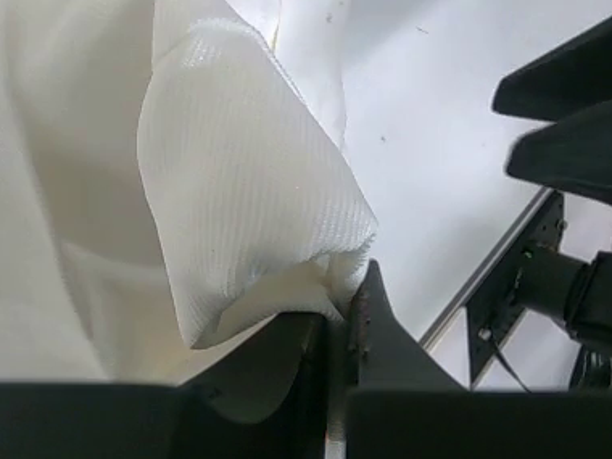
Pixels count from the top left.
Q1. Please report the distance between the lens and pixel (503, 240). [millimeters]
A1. Its depth is about 577 millimeters.

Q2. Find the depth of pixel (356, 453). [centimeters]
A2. 3.1 centimeters or so.

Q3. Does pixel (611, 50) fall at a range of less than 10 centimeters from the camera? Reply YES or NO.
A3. NO

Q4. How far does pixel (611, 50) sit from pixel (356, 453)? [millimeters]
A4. Roughly 197 millimeters in a straight line.

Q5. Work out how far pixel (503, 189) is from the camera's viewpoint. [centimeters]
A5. The depth is 54.3 centimeters.

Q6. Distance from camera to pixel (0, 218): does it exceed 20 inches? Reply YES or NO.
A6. NO

